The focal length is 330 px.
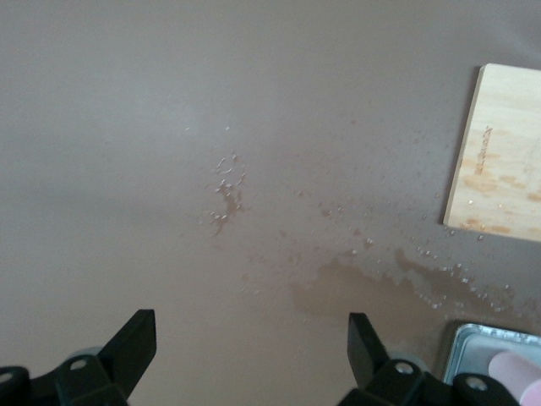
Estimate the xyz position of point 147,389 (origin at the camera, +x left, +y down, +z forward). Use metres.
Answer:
(0.225, 0.328, 0.583)

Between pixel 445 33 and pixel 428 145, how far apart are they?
0.532 ft

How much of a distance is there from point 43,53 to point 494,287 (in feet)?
2.649

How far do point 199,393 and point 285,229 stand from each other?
0.334 m

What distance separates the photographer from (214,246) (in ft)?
1.769

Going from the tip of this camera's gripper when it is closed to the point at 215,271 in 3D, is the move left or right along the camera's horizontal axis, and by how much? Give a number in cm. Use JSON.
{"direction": "left", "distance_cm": 8.5}

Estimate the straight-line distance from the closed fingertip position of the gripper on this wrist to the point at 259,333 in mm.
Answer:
420

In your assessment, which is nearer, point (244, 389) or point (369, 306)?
point (369, 306)

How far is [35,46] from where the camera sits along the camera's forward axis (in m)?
0.514

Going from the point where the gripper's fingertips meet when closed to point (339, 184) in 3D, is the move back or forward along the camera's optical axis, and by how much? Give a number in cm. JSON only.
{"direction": "forward", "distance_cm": 34.9}

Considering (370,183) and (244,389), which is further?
(244,389)

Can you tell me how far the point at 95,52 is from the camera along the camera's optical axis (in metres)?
0.509

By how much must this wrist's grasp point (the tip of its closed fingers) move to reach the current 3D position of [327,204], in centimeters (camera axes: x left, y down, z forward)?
(-9.6, -6.6, 35.4)

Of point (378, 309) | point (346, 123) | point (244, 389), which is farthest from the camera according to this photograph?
point (244, 389)

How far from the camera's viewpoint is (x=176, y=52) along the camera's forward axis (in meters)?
0.502

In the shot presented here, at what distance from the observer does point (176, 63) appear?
504 millimetres

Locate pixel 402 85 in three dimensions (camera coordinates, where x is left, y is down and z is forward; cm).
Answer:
(-19.4, -18.2, 48.8)

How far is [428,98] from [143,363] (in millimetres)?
509

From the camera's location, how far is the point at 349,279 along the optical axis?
0.532 m

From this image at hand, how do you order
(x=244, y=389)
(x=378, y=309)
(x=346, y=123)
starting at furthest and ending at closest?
1. (x=244, y=389)
2. (x=378, y=309)
3. (x=346, y=123)

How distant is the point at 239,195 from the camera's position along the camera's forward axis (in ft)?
1.724

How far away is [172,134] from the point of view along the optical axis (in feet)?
1.703

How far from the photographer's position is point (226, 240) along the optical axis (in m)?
0.537

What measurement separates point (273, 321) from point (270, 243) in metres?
0.136

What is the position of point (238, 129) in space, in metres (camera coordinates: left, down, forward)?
(0.054, -0.120, 0.512)

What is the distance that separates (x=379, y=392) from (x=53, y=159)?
1.997ft

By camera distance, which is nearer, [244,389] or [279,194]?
[279,194]
